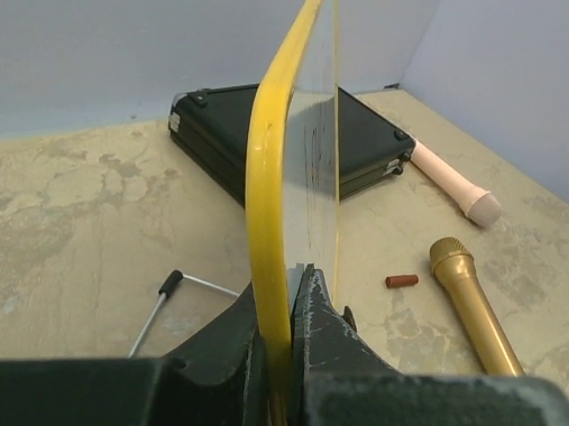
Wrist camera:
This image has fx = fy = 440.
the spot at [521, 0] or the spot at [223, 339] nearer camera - the spot at [223, 339]
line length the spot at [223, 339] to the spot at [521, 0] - 962 mm
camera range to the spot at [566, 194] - 833 mm
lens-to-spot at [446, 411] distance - 39 mm
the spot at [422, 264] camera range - 529 mm
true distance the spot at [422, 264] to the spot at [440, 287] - 37 mm
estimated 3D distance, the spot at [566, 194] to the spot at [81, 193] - 856 mm
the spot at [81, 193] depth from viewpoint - 447 mm
